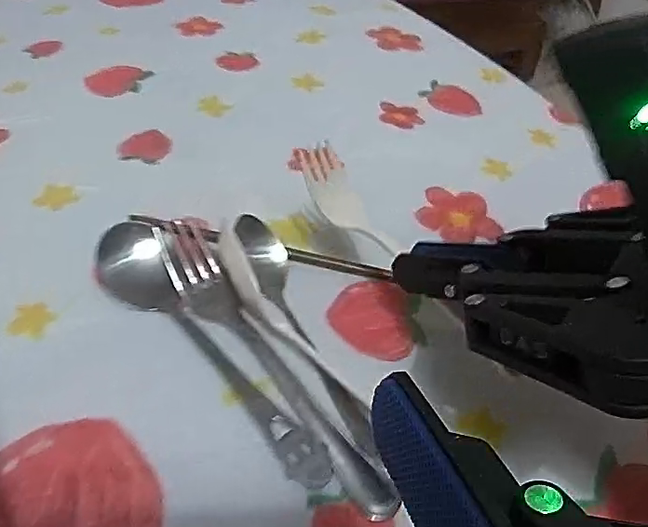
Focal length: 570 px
[INFO] pixel (x=410, y=477) depth from viewpoint (mm): 107
[INFO] pixel (x=108, y=375) depth estimate (mm): 244
[INFO] distance from camera to pixel (x=599, y=340) (mm): 154
[INFO] depth of pixel (x=621, y=163) (mm): 140
[INFO] more distant of pixel (x=88, y=274) / pixel (x=463, y=87): pixel (x=463, y=87)
